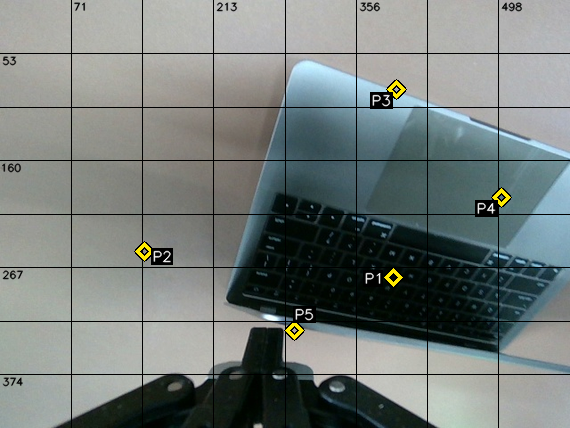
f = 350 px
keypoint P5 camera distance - 33.9 centimetres
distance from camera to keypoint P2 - 28.2 centimetres
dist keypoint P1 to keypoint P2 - 21.3 centimetres
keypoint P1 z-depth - 30.5 centimetres
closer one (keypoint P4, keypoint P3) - Keypoint P3
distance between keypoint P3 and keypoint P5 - 23.4 centimetres
